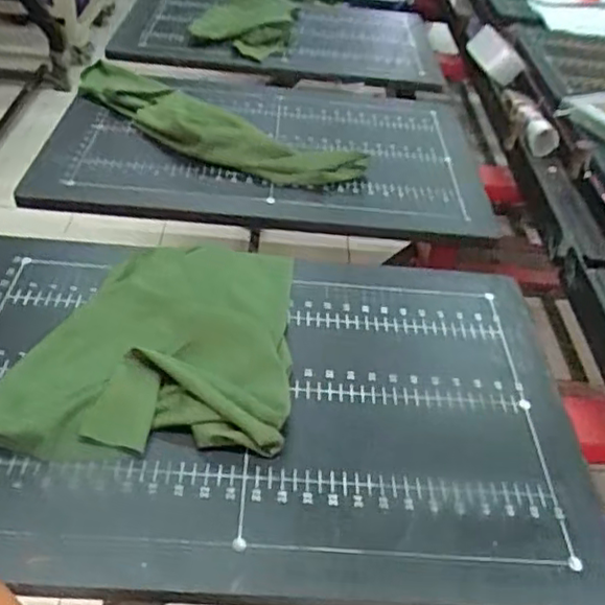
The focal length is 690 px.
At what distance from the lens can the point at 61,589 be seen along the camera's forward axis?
1.511 feet

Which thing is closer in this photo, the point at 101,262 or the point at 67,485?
the point at 67,485

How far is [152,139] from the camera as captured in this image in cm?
93.5

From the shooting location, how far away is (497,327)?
70.4 centimetres

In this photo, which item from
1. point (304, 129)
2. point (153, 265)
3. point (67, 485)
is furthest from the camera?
point (304, 129)

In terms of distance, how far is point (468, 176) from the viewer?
0.989m

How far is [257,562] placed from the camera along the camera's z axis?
491mm

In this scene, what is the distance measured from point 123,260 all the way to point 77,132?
29.4 cm

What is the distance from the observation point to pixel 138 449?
55.3 cm

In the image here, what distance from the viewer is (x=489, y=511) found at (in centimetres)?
53.3

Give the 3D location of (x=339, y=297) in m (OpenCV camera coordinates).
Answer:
(0.038, -0.005, 0.720)

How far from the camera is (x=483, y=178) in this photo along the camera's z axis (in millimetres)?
980

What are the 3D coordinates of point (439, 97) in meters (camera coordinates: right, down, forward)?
(0.228, -0.341, 1.152)

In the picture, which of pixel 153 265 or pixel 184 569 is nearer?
pixel 184 569

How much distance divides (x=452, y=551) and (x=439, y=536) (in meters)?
0.014

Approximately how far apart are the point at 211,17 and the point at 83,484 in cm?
101.5

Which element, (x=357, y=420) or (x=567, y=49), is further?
(x=567, y=49)

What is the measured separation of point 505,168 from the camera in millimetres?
978

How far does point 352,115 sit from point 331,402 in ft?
1.844

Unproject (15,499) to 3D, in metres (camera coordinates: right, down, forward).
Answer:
(-0.214, 0.147, 0.511)

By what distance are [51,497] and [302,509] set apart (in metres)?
0.189

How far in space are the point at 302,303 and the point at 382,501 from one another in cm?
23.9

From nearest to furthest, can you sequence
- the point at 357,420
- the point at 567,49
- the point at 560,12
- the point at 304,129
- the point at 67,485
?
the point at 67,485 → the point at 357,420 → the point at 304,129 → the point at 567,49 → the point at 560,12
